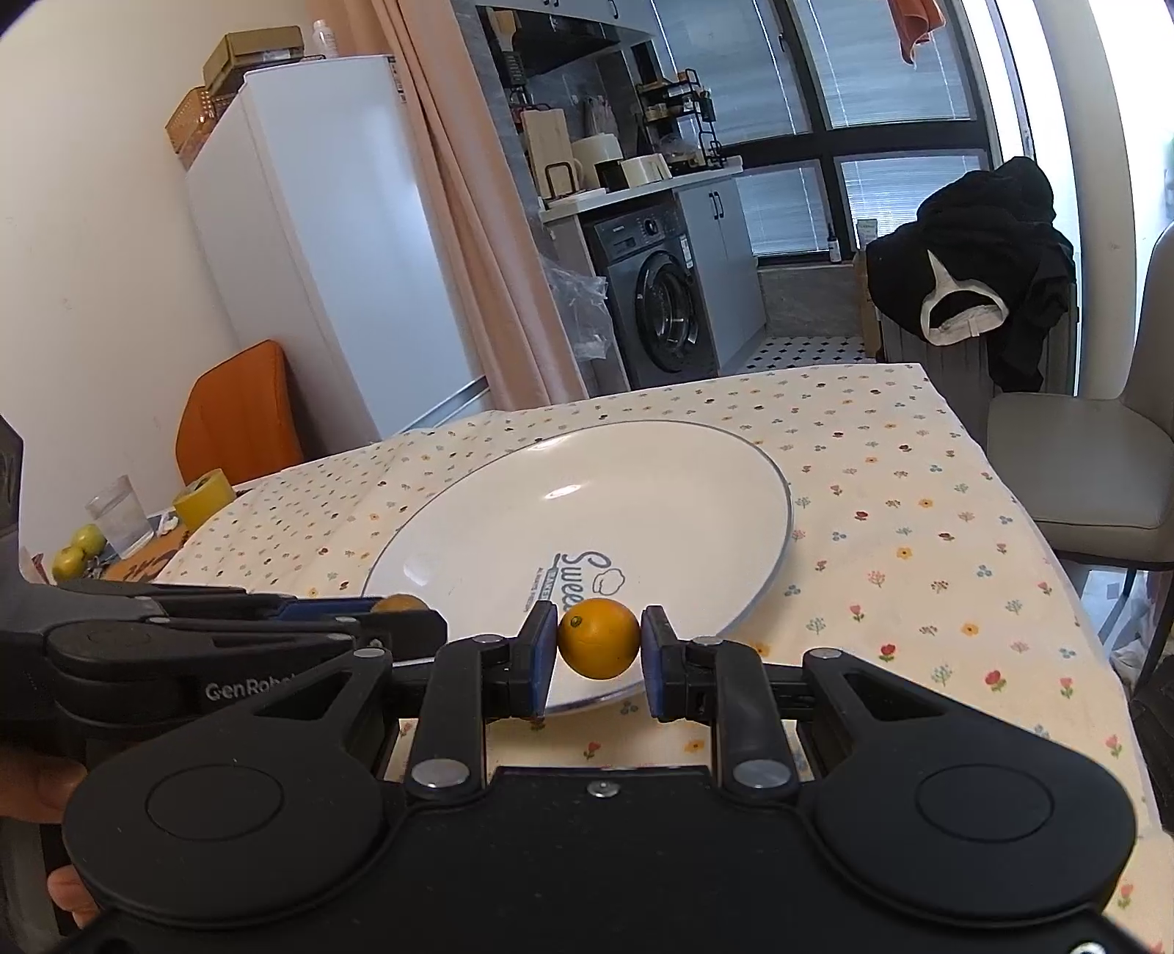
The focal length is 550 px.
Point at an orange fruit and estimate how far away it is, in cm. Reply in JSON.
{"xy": [596, 630], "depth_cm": 12.7}
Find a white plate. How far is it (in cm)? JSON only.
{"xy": [674, 514], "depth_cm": 27.9}
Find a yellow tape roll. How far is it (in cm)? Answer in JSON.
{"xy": [205, 494], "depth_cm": 51.4}
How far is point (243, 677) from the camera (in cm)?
9.9
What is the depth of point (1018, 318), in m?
0.734
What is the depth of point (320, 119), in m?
0.817
